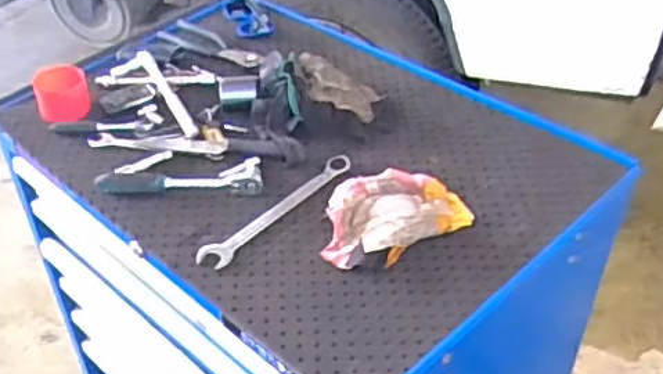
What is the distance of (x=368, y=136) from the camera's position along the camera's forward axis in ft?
3.161

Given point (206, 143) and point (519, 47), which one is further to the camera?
point (519, 47)

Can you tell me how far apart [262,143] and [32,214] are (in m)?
0.403

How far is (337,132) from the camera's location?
3.162ft

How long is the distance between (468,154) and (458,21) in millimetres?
961

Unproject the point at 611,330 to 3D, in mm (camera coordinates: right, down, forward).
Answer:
(613, 316, 1753)

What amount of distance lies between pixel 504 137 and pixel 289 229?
0.306 meters

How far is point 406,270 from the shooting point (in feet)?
2.615

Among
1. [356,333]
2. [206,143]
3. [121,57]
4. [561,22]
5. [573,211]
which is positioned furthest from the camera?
[561,22]

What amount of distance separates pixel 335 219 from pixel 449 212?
120mm

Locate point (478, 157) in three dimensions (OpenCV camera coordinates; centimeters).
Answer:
(17.4, -3.5, 94.7)

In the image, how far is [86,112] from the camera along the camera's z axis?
1022mm

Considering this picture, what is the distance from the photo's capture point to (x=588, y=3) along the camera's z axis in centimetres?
169.6

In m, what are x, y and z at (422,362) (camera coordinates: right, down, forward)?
(0.082, 0.159, 0.706)

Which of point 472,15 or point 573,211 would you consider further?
point 472,15

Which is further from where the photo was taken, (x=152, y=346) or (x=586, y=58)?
(x=586, y=58)

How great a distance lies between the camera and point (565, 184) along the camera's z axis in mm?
892

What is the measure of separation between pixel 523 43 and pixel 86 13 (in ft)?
3.992

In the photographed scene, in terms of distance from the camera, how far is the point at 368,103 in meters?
0.999

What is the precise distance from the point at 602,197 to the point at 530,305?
0.679 ft

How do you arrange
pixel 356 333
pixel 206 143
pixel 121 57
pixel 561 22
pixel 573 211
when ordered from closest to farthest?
pixel 356 333 < pixel 573 211 < pixel 206 143 < pixel 121 57 < pixel 561 22

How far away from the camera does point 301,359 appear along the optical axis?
0.707 meters

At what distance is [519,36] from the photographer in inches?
71.10
